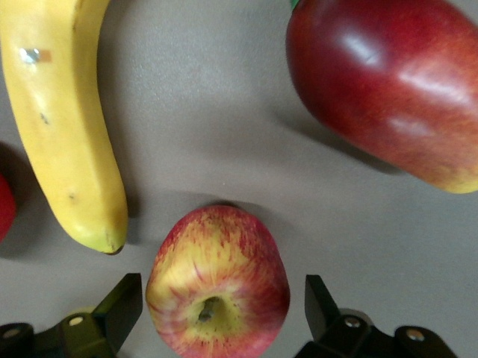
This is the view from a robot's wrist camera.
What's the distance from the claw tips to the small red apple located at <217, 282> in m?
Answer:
0.048
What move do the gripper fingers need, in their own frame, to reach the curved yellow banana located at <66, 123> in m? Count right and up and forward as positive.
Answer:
(-0.070, 0.092, -0.024)
